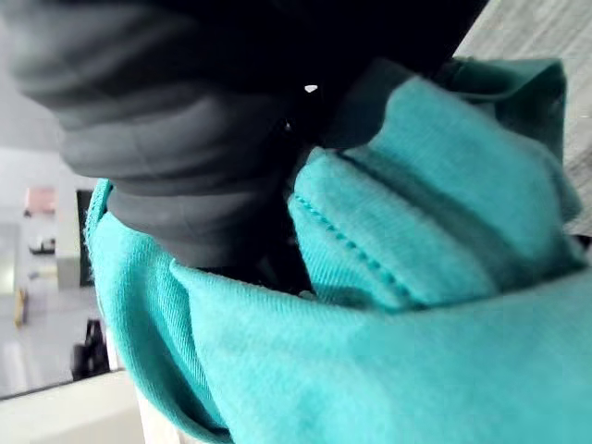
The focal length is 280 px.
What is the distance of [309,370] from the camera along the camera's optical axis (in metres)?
0.062

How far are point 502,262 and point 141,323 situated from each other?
0.312 ft

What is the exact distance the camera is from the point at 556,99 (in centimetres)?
8.0

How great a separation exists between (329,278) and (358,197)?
0.020m

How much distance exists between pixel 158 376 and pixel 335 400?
0.059m

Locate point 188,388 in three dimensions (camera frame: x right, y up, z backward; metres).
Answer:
(-0.033, -0.051, -0.090)

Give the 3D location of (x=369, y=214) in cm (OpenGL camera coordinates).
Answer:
(1.7, 0.4, -5.9)

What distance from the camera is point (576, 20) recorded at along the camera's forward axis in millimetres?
473

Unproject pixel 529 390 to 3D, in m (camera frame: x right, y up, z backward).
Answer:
(0.044, -0.029, -0.050)

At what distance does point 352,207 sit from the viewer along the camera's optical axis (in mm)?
60

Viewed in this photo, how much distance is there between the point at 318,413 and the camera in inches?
2.45

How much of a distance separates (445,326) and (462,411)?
0.62 inches

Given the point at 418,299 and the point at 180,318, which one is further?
the point at 180,318

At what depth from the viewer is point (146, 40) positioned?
1.45 inches

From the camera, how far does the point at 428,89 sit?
0.059 metres

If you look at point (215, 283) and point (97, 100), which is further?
point (215, 283)

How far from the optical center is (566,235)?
0.061m

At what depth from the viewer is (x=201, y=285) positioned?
0.071 meters

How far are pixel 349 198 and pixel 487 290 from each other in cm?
3.4

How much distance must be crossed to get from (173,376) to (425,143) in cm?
9.7
